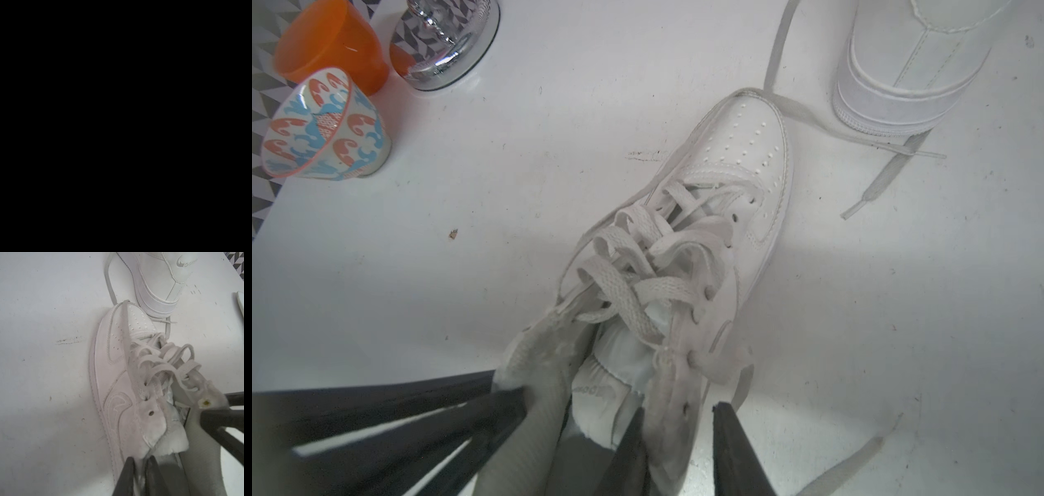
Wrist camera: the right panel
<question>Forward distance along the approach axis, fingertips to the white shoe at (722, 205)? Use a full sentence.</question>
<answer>Along the gripper's pointing direction, the white shoe at (722, 205) lies ahead of the fingertips by 9.5 cm.</answer>
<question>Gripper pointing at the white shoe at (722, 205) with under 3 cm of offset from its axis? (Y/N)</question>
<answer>N</answer>
